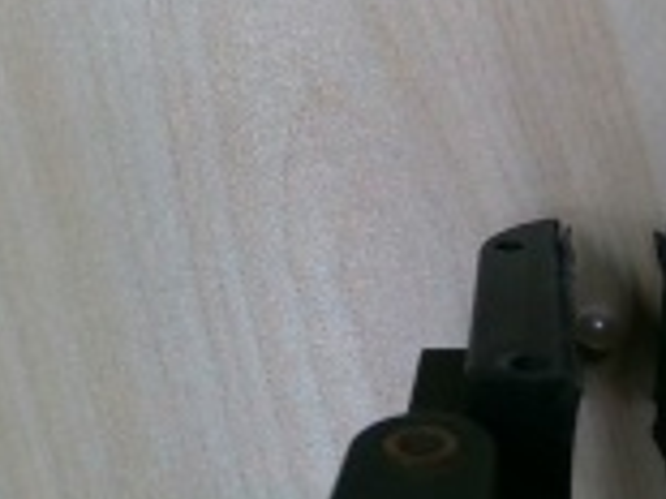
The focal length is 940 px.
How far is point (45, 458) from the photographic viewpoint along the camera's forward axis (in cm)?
13.1

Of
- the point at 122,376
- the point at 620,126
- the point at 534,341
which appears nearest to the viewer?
the point at 534,341

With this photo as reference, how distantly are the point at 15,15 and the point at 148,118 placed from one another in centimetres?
2.1

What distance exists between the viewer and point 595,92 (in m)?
0.105

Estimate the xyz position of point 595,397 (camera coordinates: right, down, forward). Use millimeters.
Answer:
(31, 18, 109)

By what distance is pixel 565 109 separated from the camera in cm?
10.6

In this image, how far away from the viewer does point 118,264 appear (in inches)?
4.89

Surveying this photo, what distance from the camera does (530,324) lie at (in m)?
0.075

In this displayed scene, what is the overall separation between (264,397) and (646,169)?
55mm

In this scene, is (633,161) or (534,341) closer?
(534,341)

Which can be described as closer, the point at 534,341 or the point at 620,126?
the point at 534,341

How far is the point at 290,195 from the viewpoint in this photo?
117mm

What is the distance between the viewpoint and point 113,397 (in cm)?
12.7

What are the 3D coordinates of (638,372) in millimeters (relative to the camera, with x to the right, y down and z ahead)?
(36, 14, 105)

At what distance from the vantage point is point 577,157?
0.348 feet

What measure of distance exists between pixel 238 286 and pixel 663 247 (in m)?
0.052

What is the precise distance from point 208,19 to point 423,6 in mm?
26

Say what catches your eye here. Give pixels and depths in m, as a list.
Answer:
- tiny bead (599, 329): 0.106 m
